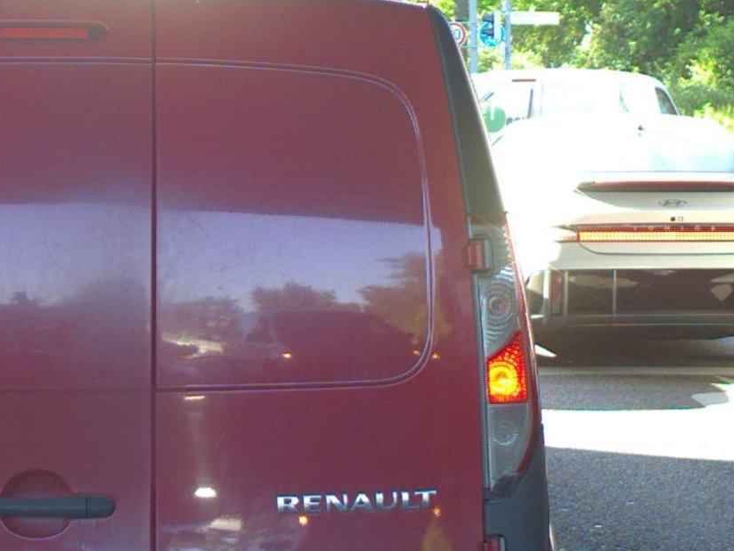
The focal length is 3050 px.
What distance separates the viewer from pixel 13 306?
504 cm

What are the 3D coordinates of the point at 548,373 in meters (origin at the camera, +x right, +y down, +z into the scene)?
(0.31, 0.17, 5.24)

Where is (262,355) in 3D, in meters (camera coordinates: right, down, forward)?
(-0.17, 0.13, 5.06)

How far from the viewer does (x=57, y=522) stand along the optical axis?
5.08 meters

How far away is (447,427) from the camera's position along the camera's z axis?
518 centimetres

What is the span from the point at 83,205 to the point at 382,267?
0.51m

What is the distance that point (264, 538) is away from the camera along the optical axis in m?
5.10

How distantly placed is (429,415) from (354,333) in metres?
0.19

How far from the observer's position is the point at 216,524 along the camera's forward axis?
5.08 metres

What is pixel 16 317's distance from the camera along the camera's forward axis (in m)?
5.06

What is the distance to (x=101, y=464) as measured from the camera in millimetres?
5067

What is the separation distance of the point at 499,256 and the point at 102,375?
0.70 metres

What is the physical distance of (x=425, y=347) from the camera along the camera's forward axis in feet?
16.8

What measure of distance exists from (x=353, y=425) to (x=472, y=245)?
37 cm

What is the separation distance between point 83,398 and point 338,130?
2.03ft

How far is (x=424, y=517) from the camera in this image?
515cm

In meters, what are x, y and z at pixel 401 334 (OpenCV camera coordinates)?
(0.06, 0.10, 5.13)

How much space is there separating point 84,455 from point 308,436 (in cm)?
37
